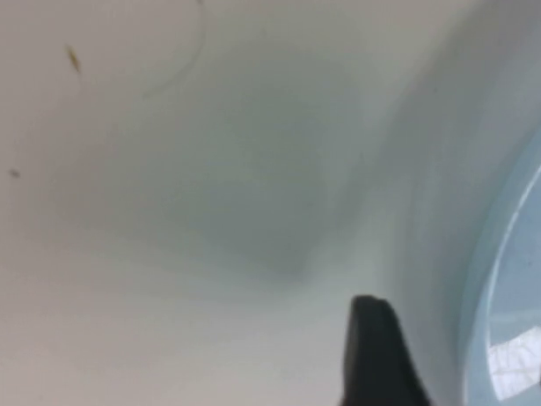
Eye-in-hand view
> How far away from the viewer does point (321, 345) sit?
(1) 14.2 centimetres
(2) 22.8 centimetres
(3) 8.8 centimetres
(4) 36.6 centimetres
1
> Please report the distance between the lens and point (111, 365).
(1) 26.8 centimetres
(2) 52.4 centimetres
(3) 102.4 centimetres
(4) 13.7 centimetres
4
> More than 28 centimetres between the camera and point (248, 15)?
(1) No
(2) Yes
1
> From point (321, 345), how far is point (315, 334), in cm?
0.4 centimetres
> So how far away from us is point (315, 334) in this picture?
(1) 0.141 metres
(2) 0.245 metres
1
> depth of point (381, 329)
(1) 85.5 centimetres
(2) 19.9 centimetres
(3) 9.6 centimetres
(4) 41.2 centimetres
3
